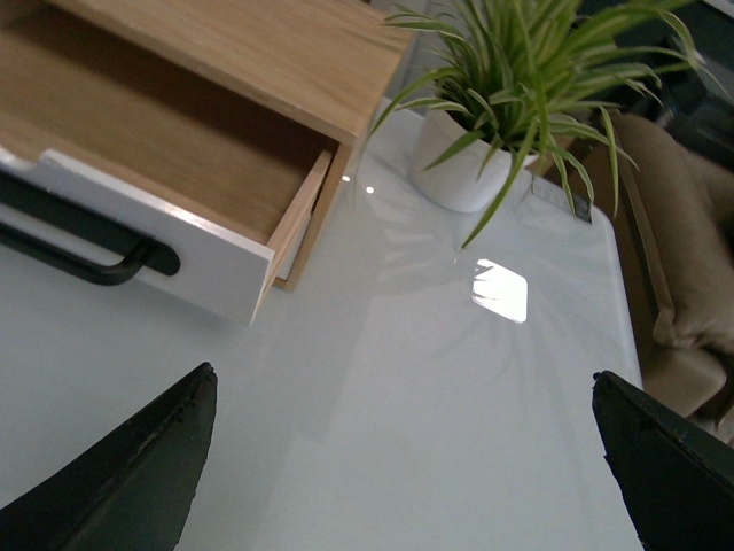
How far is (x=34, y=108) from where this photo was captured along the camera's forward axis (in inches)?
14.14

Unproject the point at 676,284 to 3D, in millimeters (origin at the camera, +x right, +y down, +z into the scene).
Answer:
(712, 7, 1044)

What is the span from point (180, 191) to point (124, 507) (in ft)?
1.14

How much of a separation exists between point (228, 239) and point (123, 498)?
21.4cm

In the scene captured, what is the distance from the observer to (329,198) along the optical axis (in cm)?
39.7

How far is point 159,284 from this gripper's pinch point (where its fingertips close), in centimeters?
25.7

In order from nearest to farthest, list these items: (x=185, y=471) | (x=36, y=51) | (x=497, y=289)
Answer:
(x=185, y=471) < (x=36, y=51) < (x=497, y=289)

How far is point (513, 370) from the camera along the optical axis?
565 millimetres

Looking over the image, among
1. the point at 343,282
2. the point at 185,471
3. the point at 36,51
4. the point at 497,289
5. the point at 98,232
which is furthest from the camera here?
the point at 497,289

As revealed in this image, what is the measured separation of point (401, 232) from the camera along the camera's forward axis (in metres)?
0.65

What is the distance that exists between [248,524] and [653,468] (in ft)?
1.14

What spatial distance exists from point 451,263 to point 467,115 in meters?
0.20

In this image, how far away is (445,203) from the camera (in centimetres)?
69.9

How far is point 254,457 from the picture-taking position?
0.39 m

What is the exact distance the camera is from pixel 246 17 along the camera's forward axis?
0.40m

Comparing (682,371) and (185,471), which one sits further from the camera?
(682,371)

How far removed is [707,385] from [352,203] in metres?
0.93

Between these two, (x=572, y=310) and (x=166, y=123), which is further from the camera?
(x=572, y=310)

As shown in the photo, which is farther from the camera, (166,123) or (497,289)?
(497,289)

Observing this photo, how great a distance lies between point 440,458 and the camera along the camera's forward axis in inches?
17.86

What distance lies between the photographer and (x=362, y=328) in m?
0.52

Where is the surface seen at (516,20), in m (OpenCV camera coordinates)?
(0.175, -0.306, 0.530)

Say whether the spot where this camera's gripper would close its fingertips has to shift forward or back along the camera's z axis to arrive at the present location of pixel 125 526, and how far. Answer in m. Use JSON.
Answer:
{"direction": "back", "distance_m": 0.032}

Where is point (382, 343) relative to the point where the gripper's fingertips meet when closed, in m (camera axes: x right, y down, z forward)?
(0.009, 0.048, 0.415)

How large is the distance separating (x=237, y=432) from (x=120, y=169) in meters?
0.24

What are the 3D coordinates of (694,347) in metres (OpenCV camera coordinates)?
(0.722, 0.146, 0.998)

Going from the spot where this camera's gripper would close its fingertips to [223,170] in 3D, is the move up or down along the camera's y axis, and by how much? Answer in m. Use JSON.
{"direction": "up", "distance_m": 0.120}
